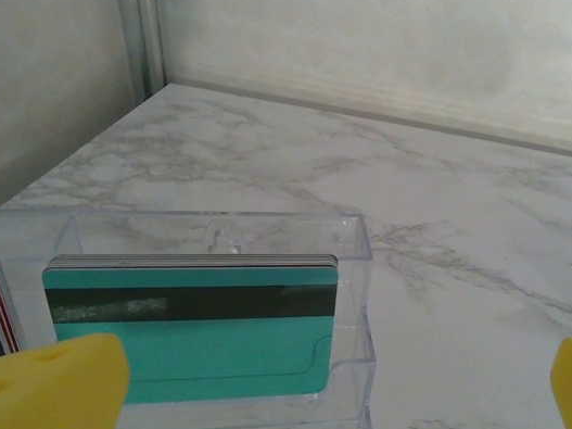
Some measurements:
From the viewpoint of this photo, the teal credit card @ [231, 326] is 12.6 centimetres away.
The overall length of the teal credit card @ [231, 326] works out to 7.8 centimetres.
